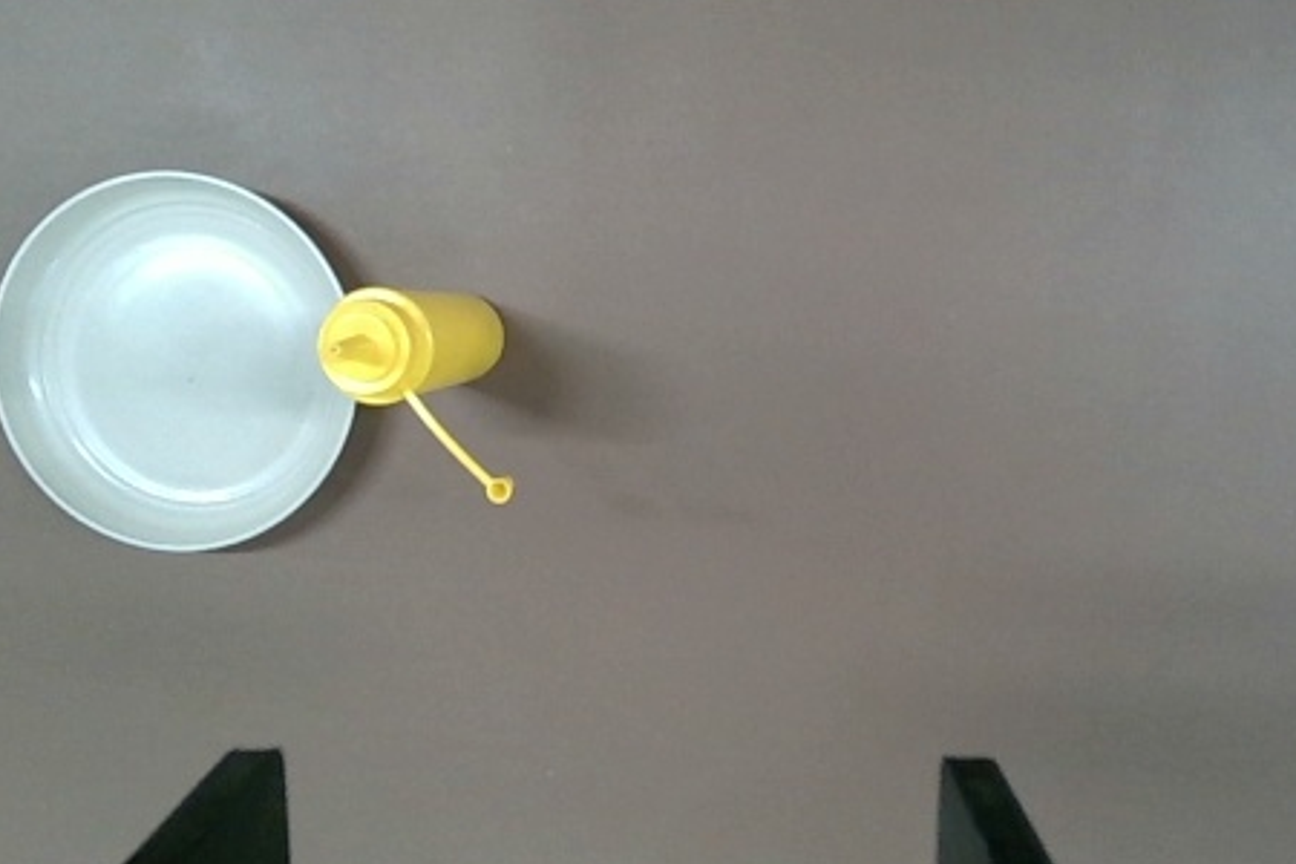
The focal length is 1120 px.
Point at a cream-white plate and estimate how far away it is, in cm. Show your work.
Position in the image: (174, 413)
Opposite edges: (171, 174), (171, 548)
Apparent span = 548 - 174 = 374 px
Real span ~ 19.6 cm
Distance from the camera = focal length * real span / apparent span = 1120 * 19.6 / 374 = 58.7 cm
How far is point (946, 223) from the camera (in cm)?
57.1
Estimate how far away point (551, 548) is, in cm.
59.7
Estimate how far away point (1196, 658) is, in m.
0.58
